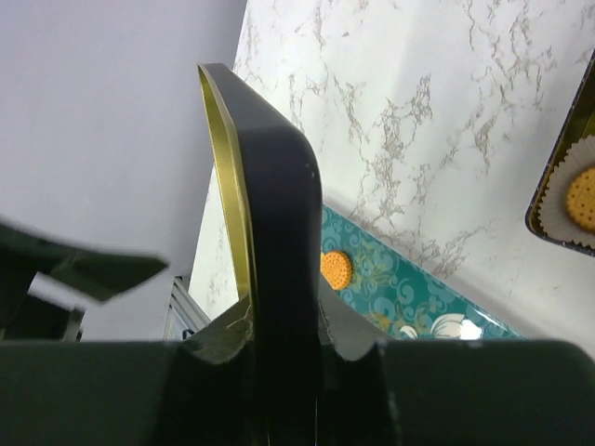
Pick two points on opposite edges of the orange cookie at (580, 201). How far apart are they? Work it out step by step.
True size ~ 3.9 cm
Opposite edges: (580, 174), (580, 227)
Size in pixels = 227 - 174 = 53 px
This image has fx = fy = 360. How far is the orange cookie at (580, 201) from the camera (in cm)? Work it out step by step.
Depth = focal length * true size / size in pixels = 360 * 3.9 / 53 = 26.5 cm
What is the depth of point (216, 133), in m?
0.222
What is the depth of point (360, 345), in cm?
7.2
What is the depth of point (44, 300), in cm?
26.7
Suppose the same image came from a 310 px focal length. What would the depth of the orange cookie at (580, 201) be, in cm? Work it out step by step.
Depth = focal length * true size / size in pixels = 310 * 3.9 / 53 = 22.8 cm
